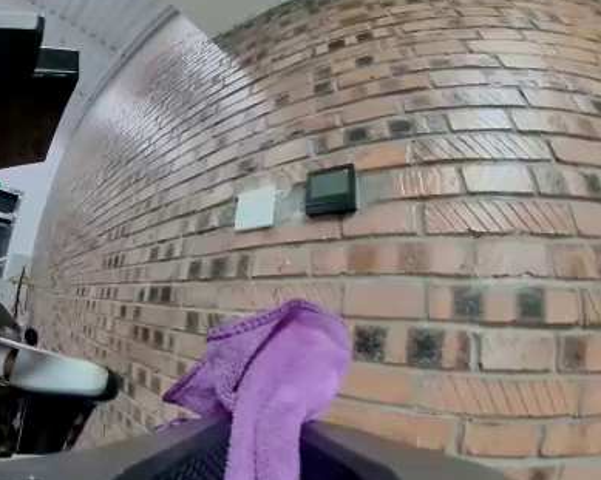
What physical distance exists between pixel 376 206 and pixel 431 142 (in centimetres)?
15.3

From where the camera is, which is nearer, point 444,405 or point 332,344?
point 332,344

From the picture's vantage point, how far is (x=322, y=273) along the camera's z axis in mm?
381

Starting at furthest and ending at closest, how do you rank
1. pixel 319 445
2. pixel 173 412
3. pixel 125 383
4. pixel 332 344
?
pixel 125 383 > pixel 173 412 > pixel 332 344 > pixel 319 445

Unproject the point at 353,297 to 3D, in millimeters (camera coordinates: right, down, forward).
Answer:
(81, 84, 347)

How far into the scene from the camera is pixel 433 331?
287 mm

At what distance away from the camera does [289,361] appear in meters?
0.091

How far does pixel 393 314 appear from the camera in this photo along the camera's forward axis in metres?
0.316

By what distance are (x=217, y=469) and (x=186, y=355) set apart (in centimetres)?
47.8

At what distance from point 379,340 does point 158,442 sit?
316mm

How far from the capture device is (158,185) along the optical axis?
0.727 metres

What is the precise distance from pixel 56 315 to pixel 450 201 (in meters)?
2.109

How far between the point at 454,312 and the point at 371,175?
25.2cm

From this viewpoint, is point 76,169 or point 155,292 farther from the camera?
point 76,169

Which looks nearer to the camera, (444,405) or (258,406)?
(258,406)

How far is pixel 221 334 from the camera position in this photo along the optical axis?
9.0 centimetres

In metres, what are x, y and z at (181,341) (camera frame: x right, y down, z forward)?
(-0.276, 0.231, 0.459)

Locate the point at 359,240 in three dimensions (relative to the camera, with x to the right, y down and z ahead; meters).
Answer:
(0.093, -0.001, 0.377)

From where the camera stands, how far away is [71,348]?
2.545 feet

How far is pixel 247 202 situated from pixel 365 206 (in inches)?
9.47

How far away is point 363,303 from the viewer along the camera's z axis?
1.107 ft

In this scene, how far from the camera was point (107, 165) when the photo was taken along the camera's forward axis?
3.787ft

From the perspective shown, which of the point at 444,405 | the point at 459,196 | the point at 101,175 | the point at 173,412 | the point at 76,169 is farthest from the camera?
the point at 76,169
